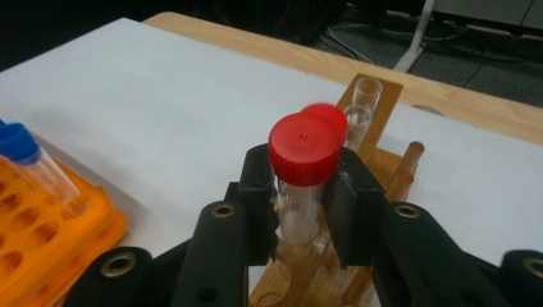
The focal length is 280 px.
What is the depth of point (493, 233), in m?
0.21
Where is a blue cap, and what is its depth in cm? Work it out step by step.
Pixel: (19, 147)
Endpoints: (20, 124), (20, 163)
Size in pixels = 163 - 124 = 39 px
Physical size ~ 2.0 cm
Distance = focal length * physical size / size in pixels = 280 * 2.0 / 39 = 14.4 cm
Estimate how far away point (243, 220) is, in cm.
6.7
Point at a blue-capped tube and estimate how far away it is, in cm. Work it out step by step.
Pixel: (39, 169)
Endpoints: (28, 178), (50, 159)
Size in pixels = sqrt((50 - 28)**2 + (178 - 159)**2) = 29 px
Physical size ~ 1.7 cm
Distance = focal length * physical size / size in pixels = 280 * 1.7 / 29 = 16.4 cm
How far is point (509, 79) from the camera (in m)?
1.35
